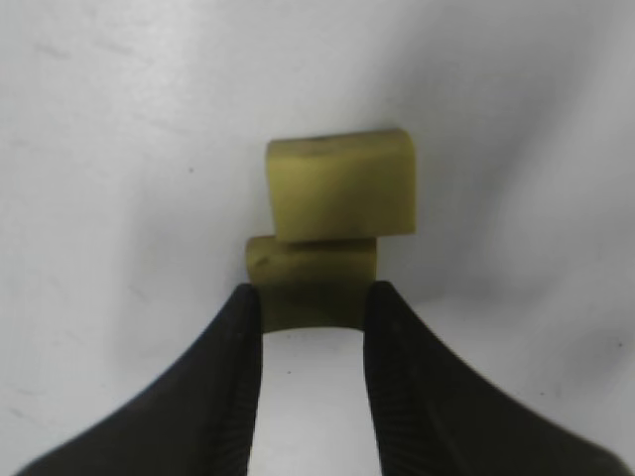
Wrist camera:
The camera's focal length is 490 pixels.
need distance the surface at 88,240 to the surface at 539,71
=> 4 in or so.
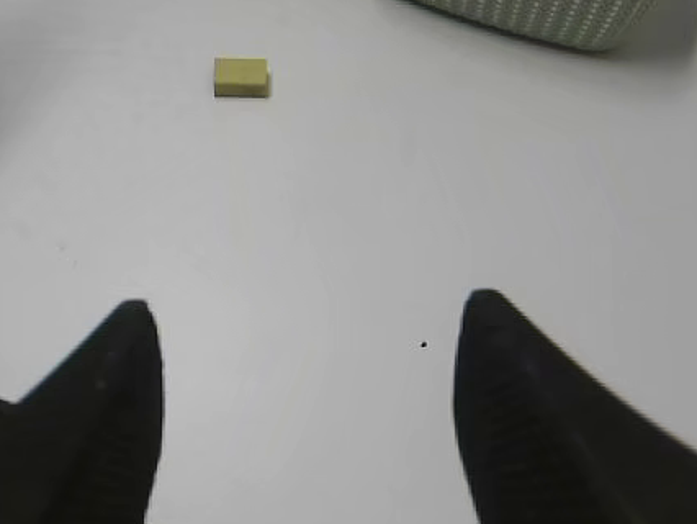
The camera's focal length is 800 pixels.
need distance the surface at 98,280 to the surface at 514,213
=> 8 in or so.
